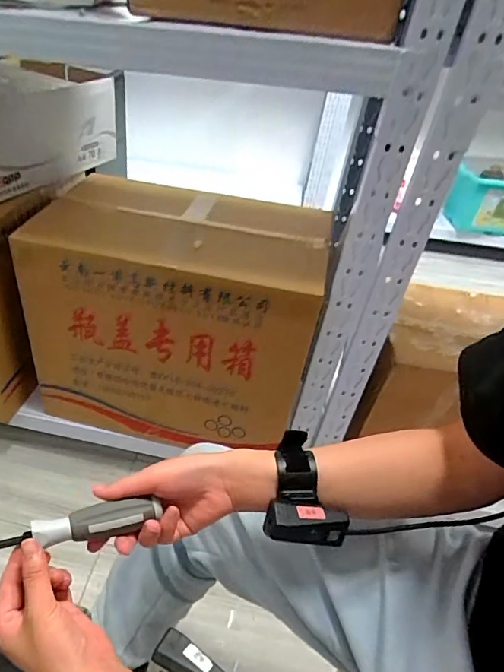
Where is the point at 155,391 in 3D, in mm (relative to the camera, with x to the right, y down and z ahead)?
(-218, 129, 1029)

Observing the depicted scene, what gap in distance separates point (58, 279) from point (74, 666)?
2.539 ft

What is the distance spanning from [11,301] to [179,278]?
0.415 m

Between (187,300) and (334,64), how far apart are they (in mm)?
405

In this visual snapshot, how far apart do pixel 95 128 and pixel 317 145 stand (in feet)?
4.241

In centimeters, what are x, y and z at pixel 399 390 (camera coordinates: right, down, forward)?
(28.9, 12.0, 99.4)

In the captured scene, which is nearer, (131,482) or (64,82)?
(131,482)

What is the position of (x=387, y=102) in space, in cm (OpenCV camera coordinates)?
(16.1, -28.1, 68.1)

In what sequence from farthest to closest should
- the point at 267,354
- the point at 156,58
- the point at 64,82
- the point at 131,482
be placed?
the point at 64,82
the point at 267,354
the point at 156,58
the point at 131,482

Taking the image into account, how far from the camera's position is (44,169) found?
1.124 metres

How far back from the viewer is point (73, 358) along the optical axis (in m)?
1.047

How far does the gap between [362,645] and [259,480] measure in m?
0.201

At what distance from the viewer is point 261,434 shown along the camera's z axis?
41.02 inches

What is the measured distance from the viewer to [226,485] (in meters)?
0.417

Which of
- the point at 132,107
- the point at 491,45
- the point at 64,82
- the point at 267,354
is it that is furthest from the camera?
the point at 132,107

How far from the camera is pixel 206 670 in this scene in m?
0.320

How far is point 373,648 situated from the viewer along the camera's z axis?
1.437 ft

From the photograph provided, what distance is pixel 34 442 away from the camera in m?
1.249

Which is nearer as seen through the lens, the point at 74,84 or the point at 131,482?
the point at 131,482

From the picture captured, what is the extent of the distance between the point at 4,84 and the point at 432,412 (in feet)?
3.631

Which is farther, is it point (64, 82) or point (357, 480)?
point (64, 82)

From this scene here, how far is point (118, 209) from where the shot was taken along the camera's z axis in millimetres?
1043

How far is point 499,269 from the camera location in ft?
8.527
